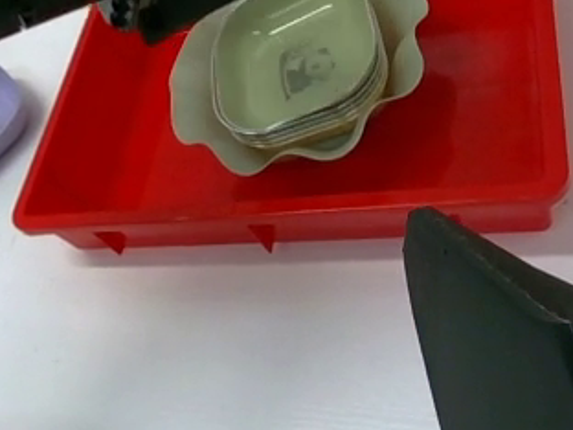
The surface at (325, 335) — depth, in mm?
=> 530
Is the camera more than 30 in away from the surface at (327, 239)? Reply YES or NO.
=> NO
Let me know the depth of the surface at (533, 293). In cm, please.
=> 10.1
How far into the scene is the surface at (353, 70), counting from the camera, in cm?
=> 58.0
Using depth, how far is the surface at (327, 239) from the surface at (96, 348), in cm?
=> 21.2
